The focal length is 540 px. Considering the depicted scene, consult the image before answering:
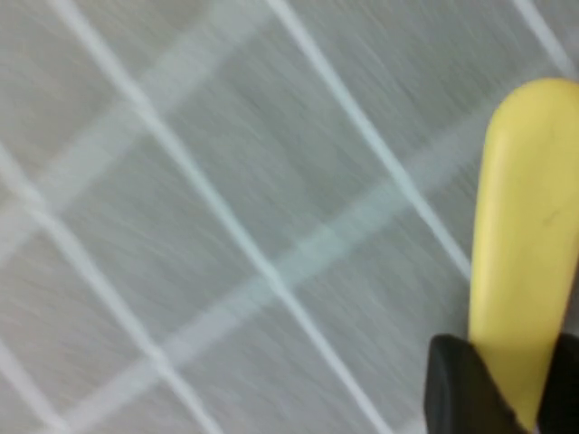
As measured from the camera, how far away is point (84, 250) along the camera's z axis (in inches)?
5.34

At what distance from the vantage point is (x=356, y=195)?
0.398 ft

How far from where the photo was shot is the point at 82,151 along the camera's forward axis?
12.9 centimetres

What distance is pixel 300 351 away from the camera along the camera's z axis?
13.3 cm

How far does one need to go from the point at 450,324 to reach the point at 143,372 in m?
0.078

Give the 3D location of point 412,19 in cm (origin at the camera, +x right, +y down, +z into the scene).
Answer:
(2.6, -4.1, 11.0)

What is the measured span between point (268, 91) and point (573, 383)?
0.275 feet

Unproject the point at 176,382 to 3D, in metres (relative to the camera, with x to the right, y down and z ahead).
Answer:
(-0.027, 0.040, 0.140)

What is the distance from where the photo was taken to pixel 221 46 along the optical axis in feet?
0.384

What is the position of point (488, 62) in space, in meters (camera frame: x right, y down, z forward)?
(0.041, -0.032, 0.110)

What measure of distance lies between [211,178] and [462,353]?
0.065 meters

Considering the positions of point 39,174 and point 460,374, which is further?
point 39,174

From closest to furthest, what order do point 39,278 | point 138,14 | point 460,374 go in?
1. point 460,374
2. point 138,14
3. point 39,278

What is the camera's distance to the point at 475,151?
115mm

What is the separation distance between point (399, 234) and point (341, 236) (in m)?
0.013

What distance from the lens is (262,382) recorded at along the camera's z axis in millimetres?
137

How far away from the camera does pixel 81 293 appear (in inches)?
5.46

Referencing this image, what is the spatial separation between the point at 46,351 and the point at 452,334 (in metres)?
0.103

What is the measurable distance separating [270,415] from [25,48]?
0.105m

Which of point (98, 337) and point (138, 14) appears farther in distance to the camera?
point (98, 337)

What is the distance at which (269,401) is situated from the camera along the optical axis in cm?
13.7

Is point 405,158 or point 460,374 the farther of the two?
point 405,158

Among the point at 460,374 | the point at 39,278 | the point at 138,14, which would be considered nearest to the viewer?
the point at 460,374
